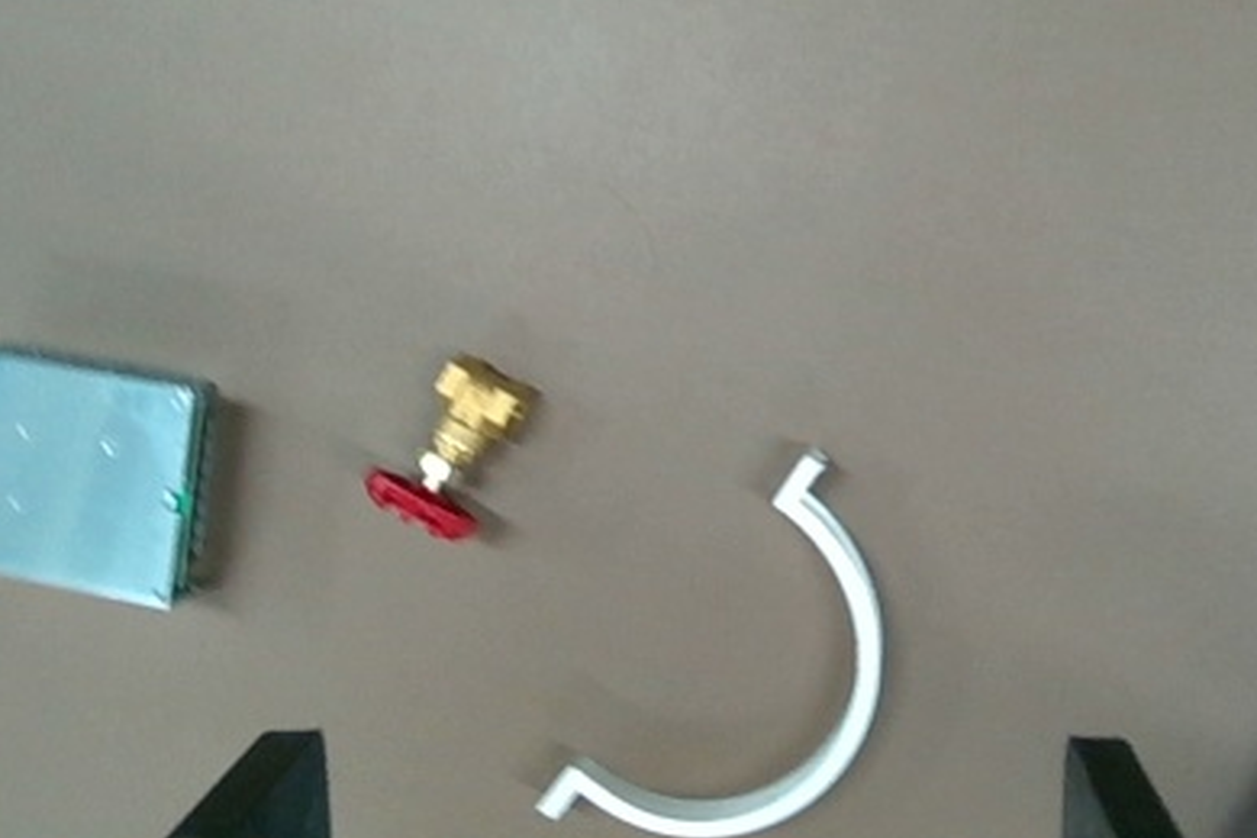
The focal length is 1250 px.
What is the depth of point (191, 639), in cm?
59.0
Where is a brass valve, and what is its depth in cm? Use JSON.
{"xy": [456, 449], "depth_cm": 54.2}
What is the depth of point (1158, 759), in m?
0.532
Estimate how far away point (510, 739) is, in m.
0.570
